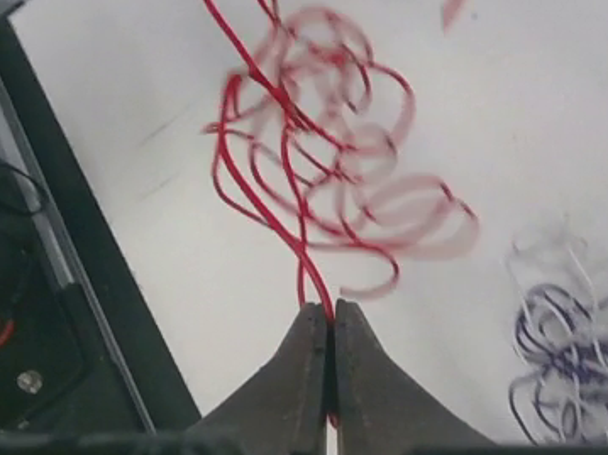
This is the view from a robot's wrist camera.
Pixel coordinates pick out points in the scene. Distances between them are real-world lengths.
- Euclidean distance pixel column 556, row 183 to pixel column 75, row 161: 332 millimetres
- real distance pixel column 397, row 82 to pixel column 222, row 88: 124 millimetres
- pixel column 210, row 207 to pixel column 409, row 422 dist: 356 millimetres
- which farther pixel column 397, row 82 vs pixel column 75, row 161: Pixel column 75, row 161
- pixel column 556, row 183 range from camera: 349 millimetres
